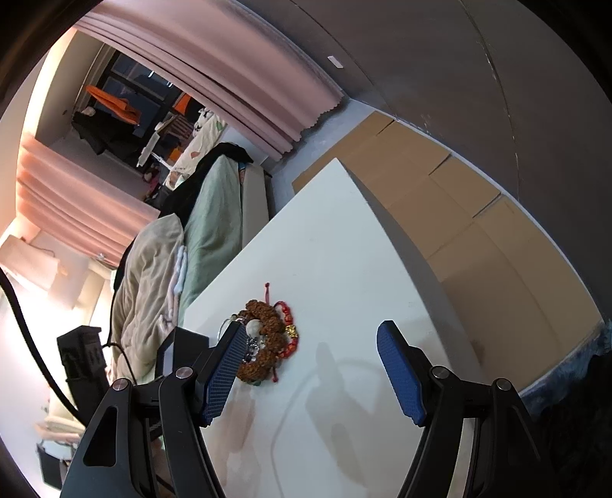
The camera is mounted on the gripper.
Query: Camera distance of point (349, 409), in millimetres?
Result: 135
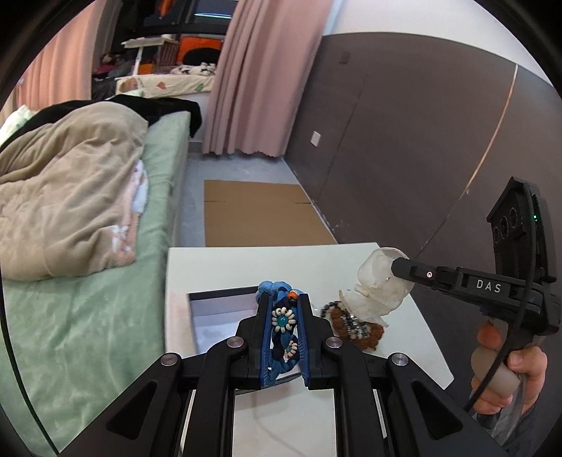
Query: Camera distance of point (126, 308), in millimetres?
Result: 237
